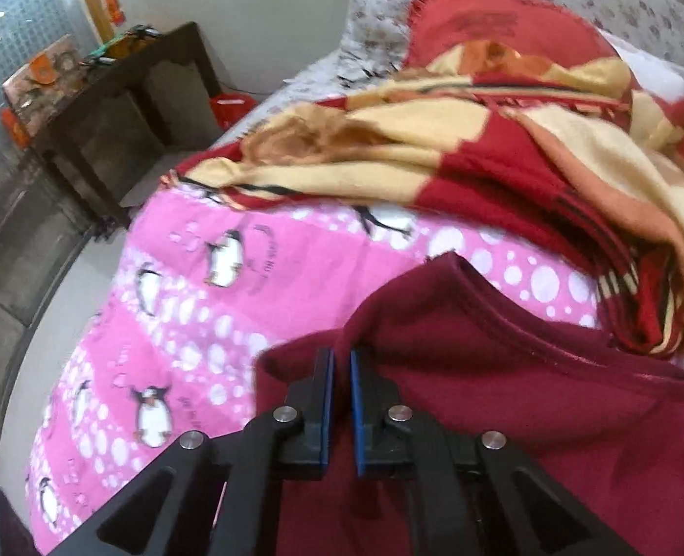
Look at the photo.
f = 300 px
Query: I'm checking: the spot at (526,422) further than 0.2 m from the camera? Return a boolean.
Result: False
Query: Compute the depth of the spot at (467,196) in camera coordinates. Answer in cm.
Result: Somewhere near 15.7 cm.
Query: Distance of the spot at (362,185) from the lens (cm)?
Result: 17.7 cm from the camera.
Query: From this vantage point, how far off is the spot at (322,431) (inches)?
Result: Depth: 2.9 in.
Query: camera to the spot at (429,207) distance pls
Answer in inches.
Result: The camera is 6.5 in from the spot at (429,207).
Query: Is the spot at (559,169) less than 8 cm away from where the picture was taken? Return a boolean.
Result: False
